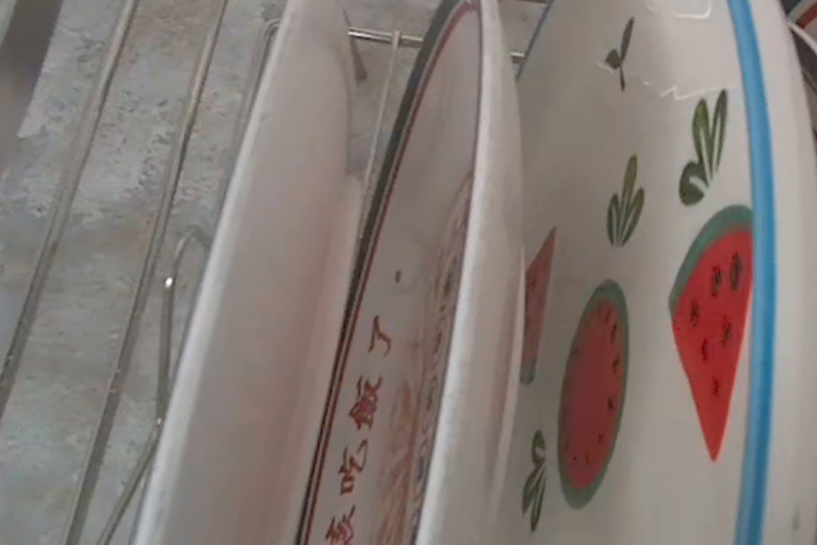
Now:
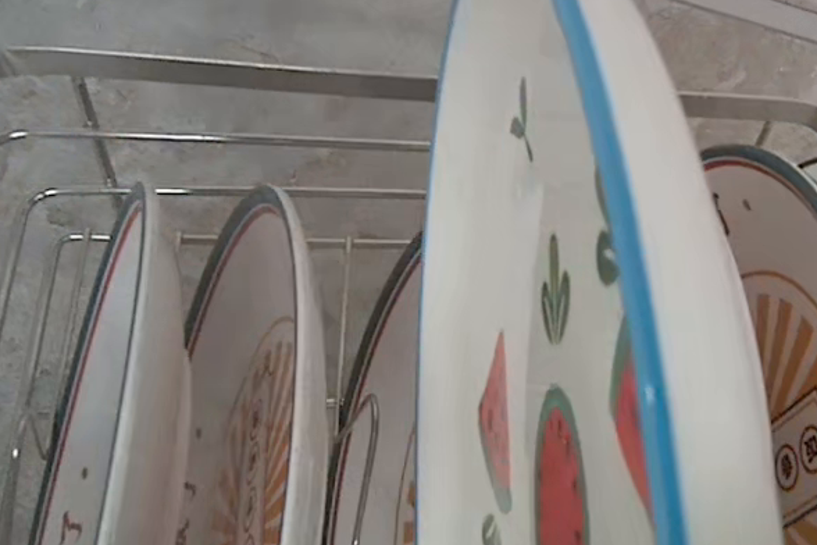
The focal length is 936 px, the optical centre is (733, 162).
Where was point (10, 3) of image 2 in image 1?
out of view
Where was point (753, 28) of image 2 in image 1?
out of view
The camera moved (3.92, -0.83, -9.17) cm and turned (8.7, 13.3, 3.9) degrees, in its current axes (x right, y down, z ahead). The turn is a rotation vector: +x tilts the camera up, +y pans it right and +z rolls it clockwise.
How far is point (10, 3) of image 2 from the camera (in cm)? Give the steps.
Match in image 1: out of view, so can't triangulate
Depth by eye ≈ 40.7 cm
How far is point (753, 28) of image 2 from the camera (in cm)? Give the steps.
Match in image 1: out of view, so can't triangulate
Depth by eye ≈ 52.9 cm
